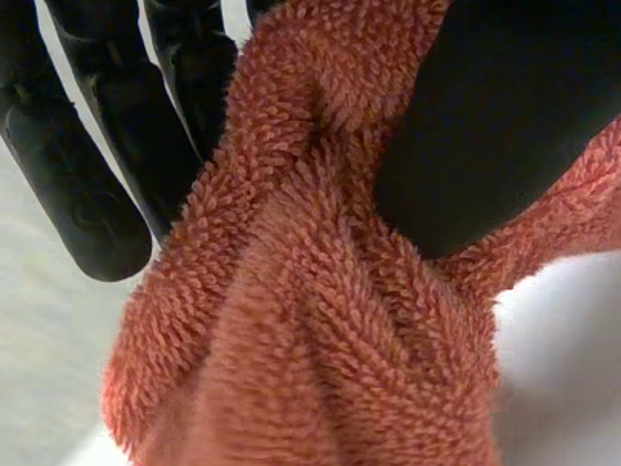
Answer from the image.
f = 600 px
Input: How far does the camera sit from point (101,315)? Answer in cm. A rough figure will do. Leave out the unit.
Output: 54
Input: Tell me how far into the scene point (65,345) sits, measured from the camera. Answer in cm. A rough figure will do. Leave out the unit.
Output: 52
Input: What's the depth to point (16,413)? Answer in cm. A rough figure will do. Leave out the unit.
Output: 50
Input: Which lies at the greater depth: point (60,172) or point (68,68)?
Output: point (68,68)
